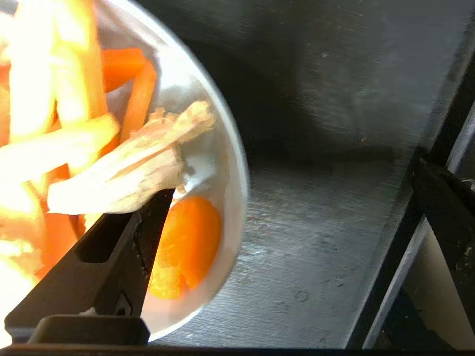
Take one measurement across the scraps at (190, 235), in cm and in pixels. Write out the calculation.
True size ≈ 3.8 cm
Edges: (174, 298), (201, 198)
Apparent size = √((201 − 174)² + (298 − 198)²) = 104 px
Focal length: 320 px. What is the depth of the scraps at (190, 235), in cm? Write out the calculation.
Depth = focal length × true size ÷ apparent size = 320 × 3.8 ÷ 104 = 11.7 cm
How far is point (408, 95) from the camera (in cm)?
12.5
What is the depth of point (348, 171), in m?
0.136
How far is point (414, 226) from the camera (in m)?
0.144
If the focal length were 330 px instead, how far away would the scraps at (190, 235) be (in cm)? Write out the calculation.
Depth = focal length × true size ÷ apparent size = 330 × 3.8 ÷ 104 = 12.1 cm
